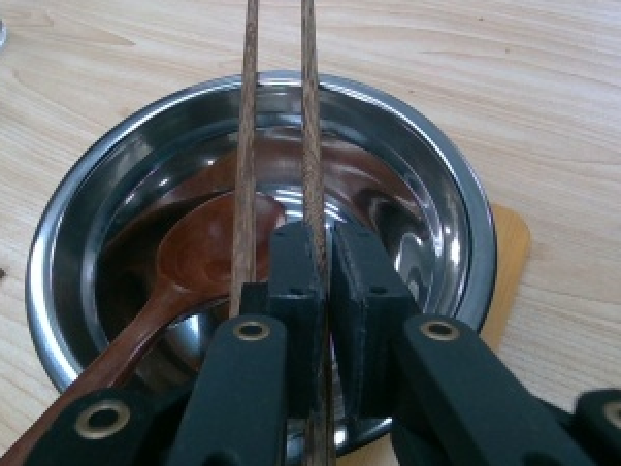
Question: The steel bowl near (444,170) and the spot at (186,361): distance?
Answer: The Euclidean distance from the steel bowl near (444,170) to the spot at (186,361) measures 0.102 m.

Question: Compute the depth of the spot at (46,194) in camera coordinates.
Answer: Judging by eye, the spot at (46,194) is 0.208 m from the camera.

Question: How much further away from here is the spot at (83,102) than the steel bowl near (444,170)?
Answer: The depth gap between the steel bowl near (444,170) and the farther spot at (83,102) is 0.103 m.

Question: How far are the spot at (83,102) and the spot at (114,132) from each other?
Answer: The direct distance between the spot at (83,102) and the spot at (114,132) works out to 0.114 m.

